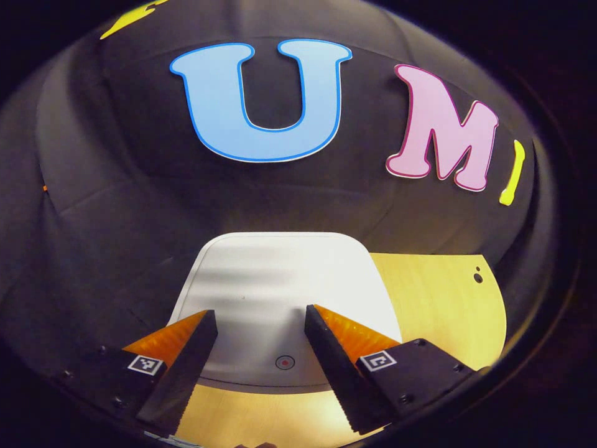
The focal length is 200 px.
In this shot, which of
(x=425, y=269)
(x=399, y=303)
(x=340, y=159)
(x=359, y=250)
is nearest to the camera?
(x=359, y=250)

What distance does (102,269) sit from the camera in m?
0.410

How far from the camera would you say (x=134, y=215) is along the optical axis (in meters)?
0.469

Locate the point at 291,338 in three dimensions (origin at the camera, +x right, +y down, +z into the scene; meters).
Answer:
(-0.001, 0.117, 0.153)

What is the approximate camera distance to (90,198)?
327 mm

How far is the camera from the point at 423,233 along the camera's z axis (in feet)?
1.793

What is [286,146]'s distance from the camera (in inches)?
14.91

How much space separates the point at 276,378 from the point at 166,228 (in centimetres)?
62.5

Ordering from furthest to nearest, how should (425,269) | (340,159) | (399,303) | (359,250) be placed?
(425,269), (399,303), (340,159), (359,250)

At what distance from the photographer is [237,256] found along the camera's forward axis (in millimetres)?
236

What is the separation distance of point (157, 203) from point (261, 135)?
1.284 feet

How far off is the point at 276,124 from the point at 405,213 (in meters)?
0.411

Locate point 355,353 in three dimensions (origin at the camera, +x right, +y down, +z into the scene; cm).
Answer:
(3.5, 7.8, 8.3)

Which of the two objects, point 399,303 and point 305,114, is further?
point 399,303

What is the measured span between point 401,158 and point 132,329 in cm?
105.4

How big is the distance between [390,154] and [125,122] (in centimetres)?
62.8

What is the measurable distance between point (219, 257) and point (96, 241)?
540 mm

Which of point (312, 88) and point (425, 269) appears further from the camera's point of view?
point (425, 269)

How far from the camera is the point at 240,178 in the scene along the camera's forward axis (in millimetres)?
434

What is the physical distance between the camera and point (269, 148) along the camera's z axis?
0.379 m

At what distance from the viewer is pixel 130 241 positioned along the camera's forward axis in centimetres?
48.5

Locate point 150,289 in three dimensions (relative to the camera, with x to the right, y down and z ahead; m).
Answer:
(-0.580, 0.303, 0.597)
